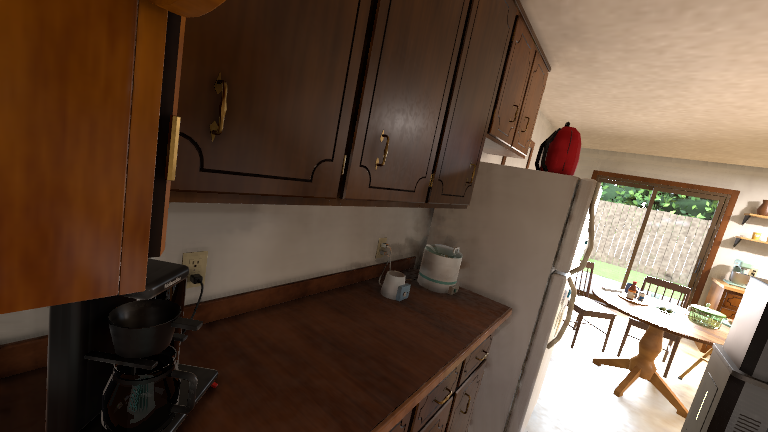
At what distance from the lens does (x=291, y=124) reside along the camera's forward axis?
0.728 meters

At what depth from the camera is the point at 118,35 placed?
0.219 metres

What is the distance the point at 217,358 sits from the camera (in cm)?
86.3

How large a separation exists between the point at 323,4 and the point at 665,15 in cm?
168.5

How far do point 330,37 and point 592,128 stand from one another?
412.5 centimetres

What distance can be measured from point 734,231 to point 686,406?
2939 millimetres

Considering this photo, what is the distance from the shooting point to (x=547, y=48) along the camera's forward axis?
201.6 cm

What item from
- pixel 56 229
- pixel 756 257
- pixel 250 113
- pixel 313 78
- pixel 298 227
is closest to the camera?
pixel 56 229

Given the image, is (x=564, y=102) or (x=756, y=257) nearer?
(x=564, y=102)

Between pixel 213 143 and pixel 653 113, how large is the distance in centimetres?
364.3

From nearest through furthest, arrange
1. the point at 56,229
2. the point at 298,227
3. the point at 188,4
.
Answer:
1. the point at 188,4
2. the point at 56,229
3. the point at 298,227

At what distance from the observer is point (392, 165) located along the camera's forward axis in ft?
3.522

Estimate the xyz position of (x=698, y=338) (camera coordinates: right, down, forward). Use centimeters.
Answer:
(226.4, 88.2, 226.9)

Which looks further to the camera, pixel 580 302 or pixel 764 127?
pixel 580 302

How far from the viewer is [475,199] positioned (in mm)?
1815

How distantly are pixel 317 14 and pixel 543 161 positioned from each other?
146.6 centimetres

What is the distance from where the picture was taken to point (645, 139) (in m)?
3.851

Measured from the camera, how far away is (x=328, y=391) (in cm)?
82.5

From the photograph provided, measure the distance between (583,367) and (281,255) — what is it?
127.59 inches

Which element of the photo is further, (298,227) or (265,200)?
(298,227)

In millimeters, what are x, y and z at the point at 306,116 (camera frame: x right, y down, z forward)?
(-186, -238, 755)

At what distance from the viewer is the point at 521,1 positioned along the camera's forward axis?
1.576 metres

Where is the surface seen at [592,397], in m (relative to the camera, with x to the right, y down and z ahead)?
(1.716, 1.493, 2.593)
